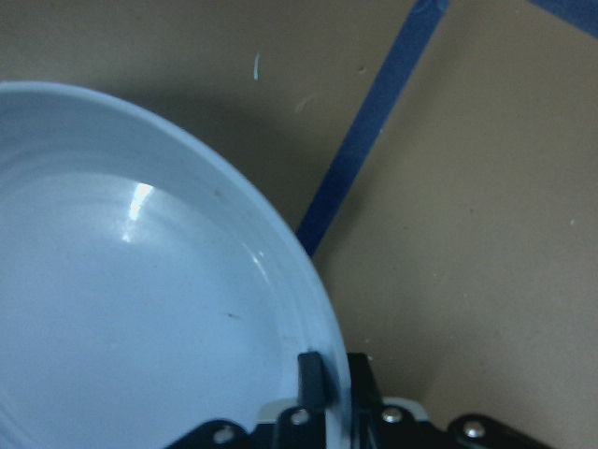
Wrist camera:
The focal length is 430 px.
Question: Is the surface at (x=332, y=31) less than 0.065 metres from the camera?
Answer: no

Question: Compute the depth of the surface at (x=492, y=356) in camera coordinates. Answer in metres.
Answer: ~0.171 metres

